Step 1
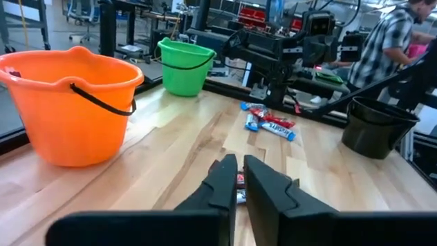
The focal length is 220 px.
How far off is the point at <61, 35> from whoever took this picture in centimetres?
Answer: 377.6 centimetres
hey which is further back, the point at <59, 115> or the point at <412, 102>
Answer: The point at <412, 102>
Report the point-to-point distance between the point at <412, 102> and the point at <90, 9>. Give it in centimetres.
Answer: 514.3 centimetres
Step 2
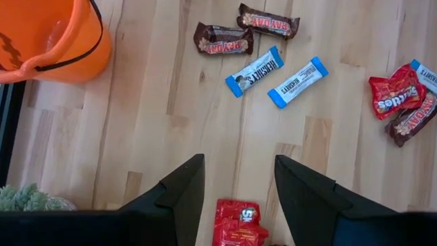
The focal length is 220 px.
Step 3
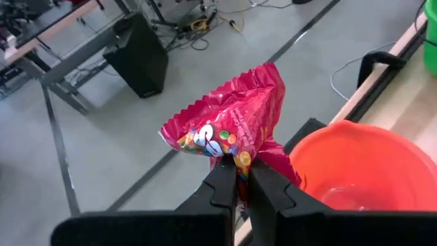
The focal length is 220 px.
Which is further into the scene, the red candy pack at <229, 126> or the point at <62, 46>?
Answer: The point at <62, 46>
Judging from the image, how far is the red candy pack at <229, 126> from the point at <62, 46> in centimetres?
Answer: 313.7 centimetres
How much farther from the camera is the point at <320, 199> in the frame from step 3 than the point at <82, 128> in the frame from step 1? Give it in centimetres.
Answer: 10.0 centimetres
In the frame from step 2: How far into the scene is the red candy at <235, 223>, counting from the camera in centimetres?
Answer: 33.1 centimetres
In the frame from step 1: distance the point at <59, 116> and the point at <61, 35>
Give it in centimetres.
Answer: 454.6 centimetres
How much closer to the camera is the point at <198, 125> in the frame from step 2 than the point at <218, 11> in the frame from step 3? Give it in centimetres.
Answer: 252.2 centimetres
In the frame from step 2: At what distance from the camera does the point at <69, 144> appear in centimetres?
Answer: 35.1 centimetres
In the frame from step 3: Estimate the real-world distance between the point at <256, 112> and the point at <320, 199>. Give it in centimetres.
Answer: 34.2 centimetres
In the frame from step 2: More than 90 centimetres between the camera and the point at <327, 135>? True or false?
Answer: False
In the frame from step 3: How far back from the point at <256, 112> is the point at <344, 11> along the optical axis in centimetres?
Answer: 190.8 centimetres
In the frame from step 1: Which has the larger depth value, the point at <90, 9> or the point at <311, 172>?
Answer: The point at <90, 9>
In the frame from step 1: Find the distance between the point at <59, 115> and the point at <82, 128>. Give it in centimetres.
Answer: 2.9 centimetres
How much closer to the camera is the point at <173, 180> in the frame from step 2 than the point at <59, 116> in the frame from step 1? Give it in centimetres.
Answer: 17.8 centimetres
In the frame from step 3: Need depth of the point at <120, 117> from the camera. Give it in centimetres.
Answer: 227.3 centimetres
